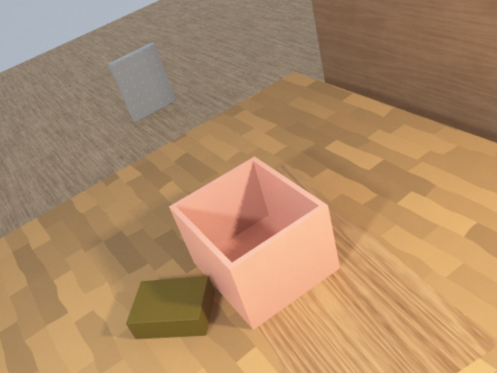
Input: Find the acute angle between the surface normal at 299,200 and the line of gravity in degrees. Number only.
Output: 90
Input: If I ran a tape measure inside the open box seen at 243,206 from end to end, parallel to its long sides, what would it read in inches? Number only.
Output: 5.9
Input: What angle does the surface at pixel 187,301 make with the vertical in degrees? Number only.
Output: 90
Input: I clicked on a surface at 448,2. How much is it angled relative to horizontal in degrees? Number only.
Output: 90
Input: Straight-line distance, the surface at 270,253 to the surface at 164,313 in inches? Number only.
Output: 6.5
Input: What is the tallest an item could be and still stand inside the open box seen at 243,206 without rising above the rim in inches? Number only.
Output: 4.2
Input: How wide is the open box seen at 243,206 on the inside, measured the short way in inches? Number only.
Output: 5.1
